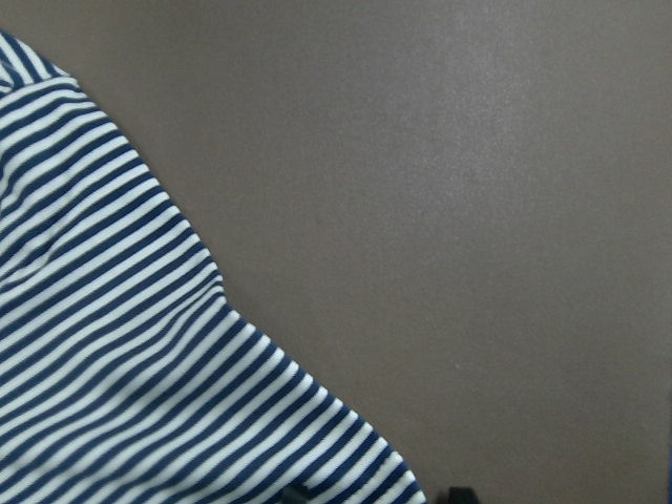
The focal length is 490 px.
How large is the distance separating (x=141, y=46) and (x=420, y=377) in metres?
0.158

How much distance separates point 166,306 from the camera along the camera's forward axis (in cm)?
16.2

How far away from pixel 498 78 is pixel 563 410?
0.388 ft

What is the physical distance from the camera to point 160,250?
166 mm

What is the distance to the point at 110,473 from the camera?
0.147 m

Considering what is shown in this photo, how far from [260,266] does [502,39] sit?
0.403 ft

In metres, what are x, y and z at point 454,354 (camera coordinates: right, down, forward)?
(0.039, 0.035, 0.162)

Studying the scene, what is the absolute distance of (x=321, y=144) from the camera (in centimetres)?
17.5

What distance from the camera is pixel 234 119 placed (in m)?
0.177

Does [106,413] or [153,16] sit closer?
[106,413]

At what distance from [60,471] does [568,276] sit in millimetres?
175

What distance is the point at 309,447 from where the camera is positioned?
0.152m

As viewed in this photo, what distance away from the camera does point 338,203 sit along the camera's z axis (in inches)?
6.74

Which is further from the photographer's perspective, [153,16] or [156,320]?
[153,16]

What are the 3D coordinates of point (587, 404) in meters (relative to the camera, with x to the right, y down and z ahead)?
(0.082, 0.050, 0.158)

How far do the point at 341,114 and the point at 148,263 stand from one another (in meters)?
0.086

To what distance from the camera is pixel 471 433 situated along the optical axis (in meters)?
0.157

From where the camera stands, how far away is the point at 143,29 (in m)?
0.184

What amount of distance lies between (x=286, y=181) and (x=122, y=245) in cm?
6.0

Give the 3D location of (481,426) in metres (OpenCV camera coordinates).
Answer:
(0.047, 0.057, 0.157)

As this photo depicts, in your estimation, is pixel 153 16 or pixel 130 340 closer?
pixel 130 340
